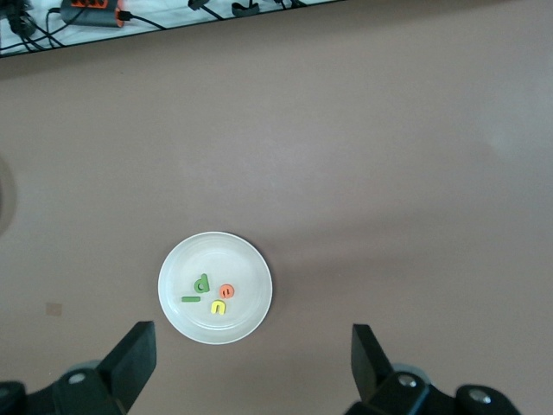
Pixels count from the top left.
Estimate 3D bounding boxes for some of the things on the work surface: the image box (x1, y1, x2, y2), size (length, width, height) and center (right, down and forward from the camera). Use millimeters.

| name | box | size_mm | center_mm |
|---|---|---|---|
| white plate | [158, 232, 272, 344] | [194, 193, 18] | [-107, 142, 593] |

